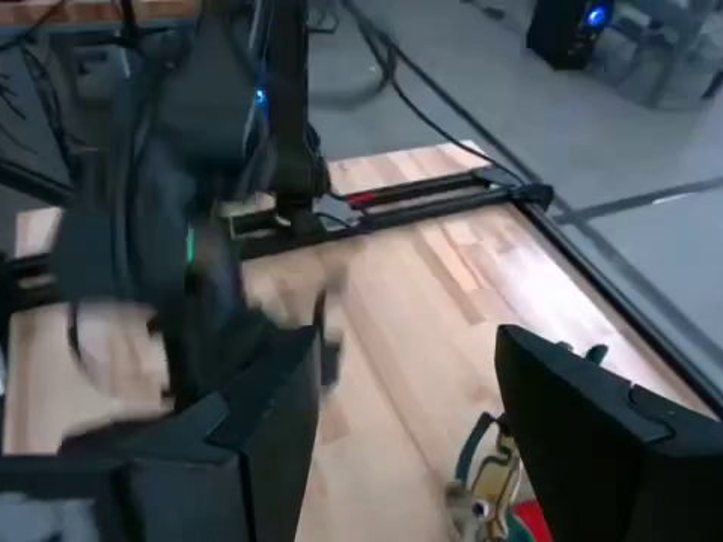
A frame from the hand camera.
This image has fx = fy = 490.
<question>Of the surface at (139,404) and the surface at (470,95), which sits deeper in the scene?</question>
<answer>The surface at (470,95)</answer>
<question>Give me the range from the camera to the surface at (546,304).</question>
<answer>Roughly 0.66 m</answer>
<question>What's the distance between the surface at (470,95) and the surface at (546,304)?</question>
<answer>Roughly 2.62 m</answer>
